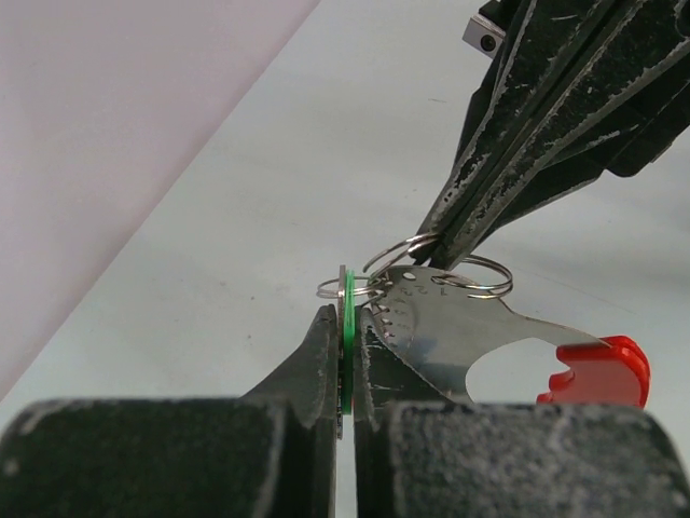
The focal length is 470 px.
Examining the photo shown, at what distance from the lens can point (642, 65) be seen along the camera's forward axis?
0.102m

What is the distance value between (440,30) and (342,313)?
0.636 m

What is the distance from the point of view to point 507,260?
1.495 ft

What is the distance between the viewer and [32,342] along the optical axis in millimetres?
609

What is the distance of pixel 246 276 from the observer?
557 mm

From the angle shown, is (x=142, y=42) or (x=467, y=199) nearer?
(x=467, y=199)

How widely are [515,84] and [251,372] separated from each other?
437mm

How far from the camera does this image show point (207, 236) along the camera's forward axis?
61.1 centimetres

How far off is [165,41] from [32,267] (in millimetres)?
335

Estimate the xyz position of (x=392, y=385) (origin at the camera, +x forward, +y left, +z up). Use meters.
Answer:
(0.084, -0.009, -0.023)

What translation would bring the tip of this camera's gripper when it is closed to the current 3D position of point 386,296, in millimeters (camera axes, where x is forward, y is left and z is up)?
(-8, -11, 8)

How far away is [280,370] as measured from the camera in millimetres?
93

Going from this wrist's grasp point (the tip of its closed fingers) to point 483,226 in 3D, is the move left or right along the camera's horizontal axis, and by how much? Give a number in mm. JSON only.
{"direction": "right", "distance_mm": 35}

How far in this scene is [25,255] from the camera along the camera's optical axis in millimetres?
566

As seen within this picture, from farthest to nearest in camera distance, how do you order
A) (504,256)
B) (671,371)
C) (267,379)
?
(504,256), (671,371), (267,379)

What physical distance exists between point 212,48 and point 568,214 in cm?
53.4

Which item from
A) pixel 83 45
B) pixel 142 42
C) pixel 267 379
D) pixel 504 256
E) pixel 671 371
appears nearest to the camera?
pixel 267 379

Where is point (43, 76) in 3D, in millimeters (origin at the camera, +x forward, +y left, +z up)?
(518, 335, 203)

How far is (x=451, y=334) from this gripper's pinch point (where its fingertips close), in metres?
0.034

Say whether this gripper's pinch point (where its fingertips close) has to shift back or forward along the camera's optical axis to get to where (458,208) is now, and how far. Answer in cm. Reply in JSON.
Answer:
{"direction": "back", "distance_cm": 2.8}

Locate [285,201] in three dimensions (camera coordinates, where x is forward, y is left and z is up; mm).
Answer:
(596, 76, 74)

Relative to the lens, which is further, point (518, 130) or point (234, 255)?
point (234, 255)

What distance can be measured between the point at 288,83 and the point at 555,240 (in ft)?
1.528

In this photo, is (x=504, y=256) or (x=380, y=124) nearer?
(x=504, y=256)

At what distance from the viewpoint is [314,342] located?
4.29 inches

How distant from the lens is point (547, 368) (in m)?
0.396

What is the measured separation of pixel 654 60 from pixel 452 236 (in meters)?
0.060
